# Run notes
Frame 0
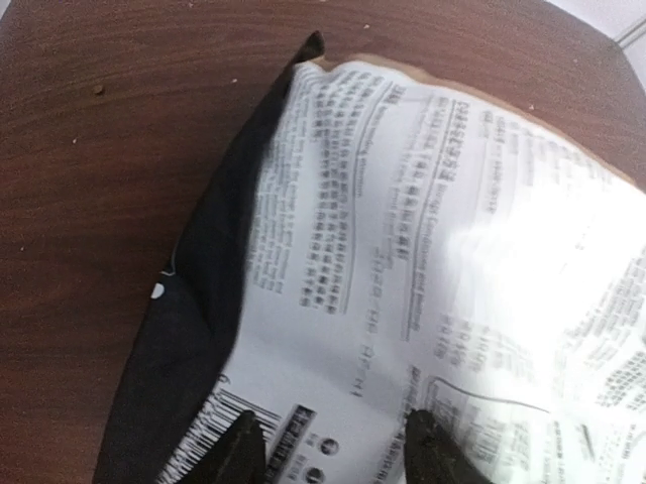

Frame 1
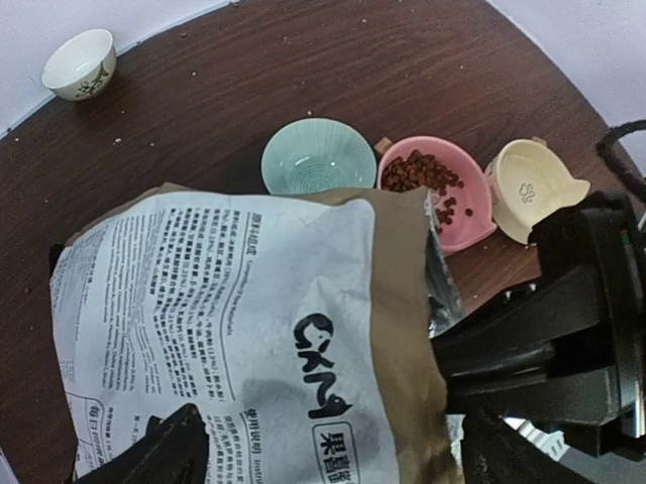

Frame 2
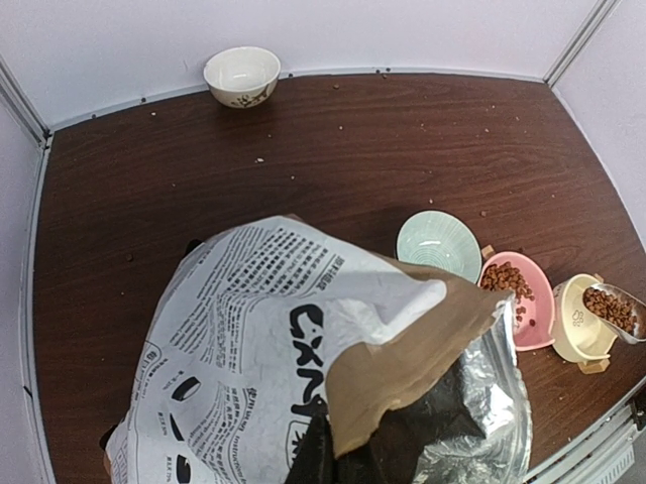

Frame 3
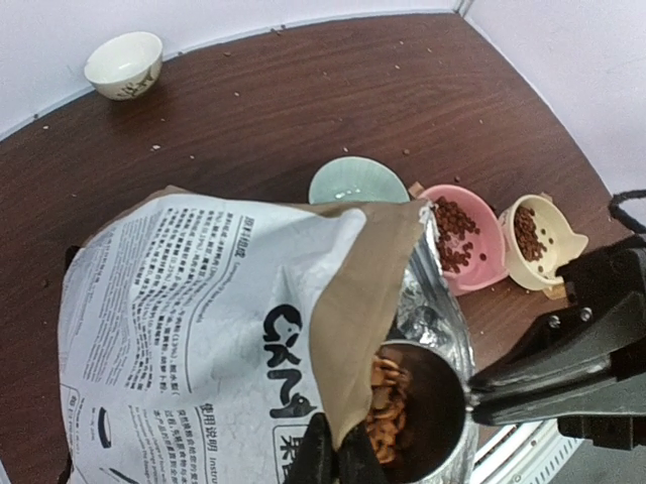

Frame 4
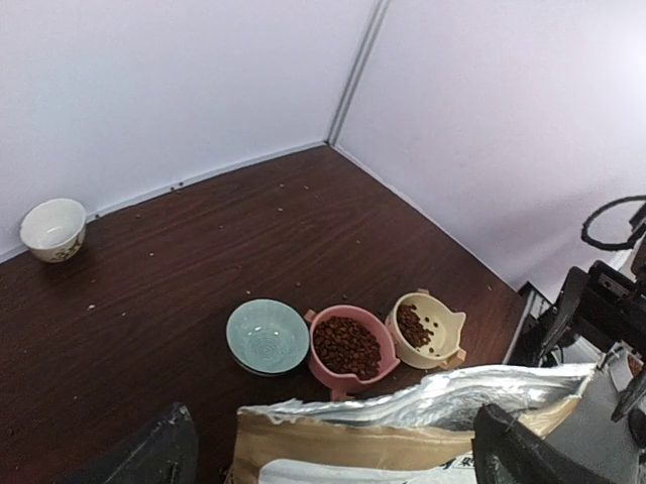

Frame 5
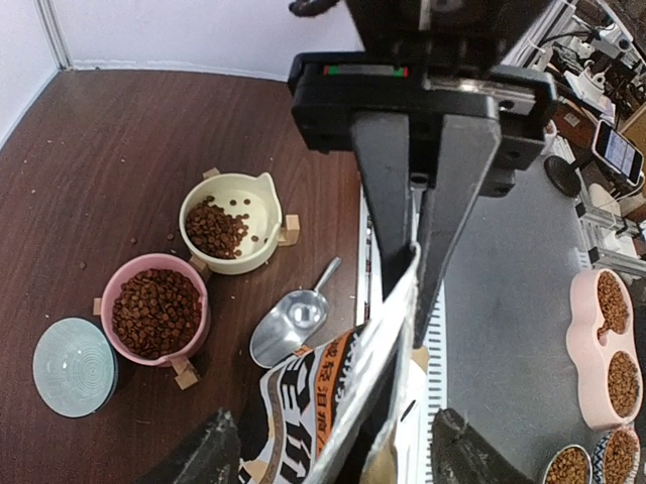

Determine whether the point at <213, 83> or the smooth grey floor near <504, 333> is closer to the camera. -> Should be the smooth grey floor near <504, 333>.
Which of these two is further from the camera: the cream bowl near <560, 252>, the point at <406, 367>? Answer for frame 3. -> The cream bowl near <560, 252>.
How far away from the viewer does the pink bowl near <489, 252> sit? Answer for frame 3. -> About 382 mm.
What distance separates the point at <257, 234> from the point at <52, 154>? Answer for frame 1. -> roughly 432 mm
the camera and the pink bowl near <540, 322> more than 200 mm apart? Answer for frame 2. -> Yep.
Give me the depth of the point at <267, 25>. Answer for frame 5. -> Maybe 549 mm.
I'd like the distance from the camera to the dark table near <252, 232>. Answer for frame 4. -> Roughly 625 mm from the viewpoint.
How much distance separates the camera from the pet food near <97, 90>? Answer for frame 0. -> It's about 202 mm away.
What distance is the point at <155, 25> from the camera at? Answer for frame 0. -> About 224 mm.
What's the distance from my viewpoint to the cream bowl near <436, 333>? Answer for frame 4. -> About 555 mm from the camera.
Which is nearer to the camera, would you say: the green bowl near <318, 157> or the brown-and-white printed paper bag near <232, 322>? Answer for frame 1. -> It's the brown-and-white printed paper bag.
